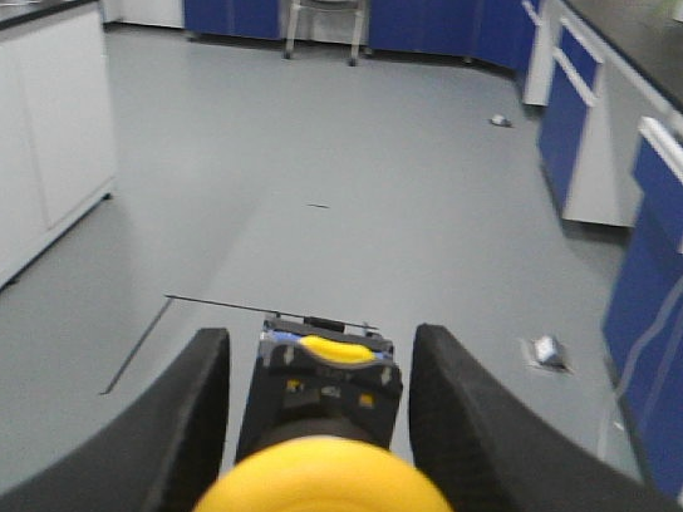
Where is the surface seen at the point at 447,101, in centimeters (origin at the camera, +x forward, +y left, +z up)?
(381.2, -65.1, 95.6)

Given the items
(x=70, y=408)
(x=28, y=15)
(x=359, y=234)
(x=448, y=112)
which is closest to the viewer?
(x=70, y=408)

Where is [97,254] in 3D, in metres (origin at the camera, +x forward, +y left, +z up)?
(2.059, 0.813, 0.006)

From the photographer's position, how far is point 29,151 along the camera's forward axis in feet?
6.05

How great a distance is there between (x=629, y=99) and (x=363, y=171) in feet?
3.67

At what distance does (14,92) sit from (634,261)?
1.71 meters

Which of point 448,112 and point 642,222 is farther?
point 448,112

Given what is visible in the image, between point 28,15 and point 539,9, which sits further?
point 539,9

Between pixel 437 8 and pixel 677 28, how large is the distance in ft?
8.56

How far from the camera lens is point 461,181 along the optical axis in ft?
9.11

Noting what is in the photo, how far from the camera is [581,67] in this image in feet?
7.49

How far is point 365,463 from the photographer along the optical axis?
0.08 meters

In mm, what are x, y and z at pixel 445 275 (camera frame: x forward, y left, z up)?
(2101, -345, -64)

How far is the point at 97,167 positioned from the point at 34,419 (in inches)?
43.17

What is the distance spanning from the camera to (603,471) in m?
0.07

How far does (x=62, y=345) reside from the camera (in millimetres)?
1663

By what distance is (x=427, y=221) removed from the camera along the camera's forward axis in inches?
95.57

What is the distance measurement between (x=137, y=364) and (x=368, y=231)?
3.324 feet

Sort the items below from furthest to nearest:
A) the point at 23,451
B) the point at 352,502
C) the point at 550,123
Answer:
1. the point at 550,123
2. the point at 23,451
3. the point at 352,502

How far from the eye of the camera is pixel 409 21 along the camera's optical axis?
4.47m

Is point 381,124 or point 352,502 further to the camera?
point 381,124

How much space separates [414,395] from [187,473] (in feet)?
0.16

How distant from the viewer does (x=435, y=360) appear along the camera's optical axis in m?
0.10
